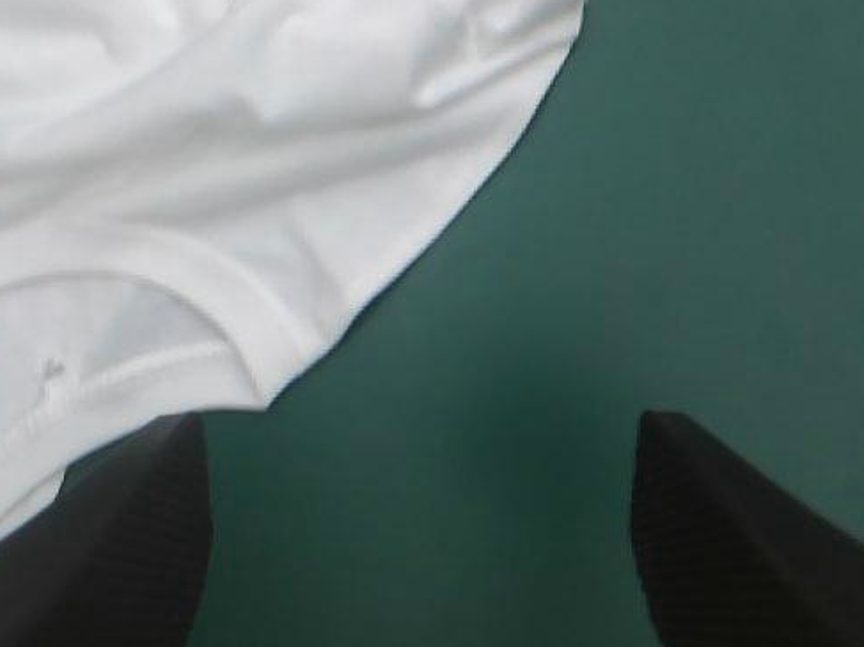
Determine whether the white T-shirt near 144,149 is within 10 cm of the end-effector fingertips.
no
